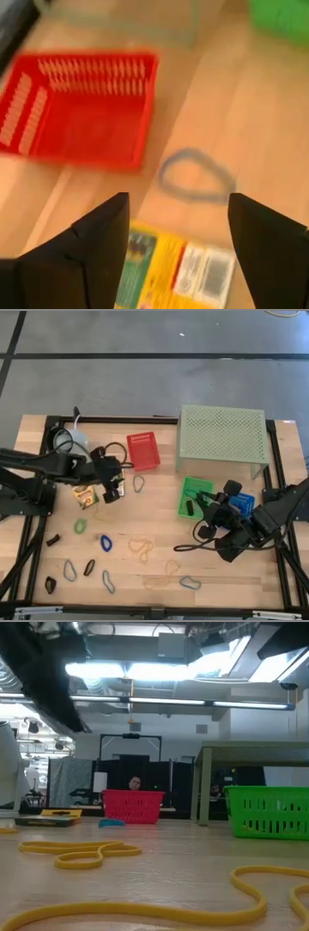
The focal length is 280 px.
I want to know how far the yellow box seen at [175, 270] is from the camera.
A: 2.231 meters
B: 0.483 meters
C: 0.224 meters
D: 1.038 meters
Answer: C: 0.224 meters
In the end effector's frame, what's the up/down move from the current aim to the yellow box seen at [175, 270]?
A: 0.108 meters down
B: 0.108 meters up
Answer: A: 0.108 meters down
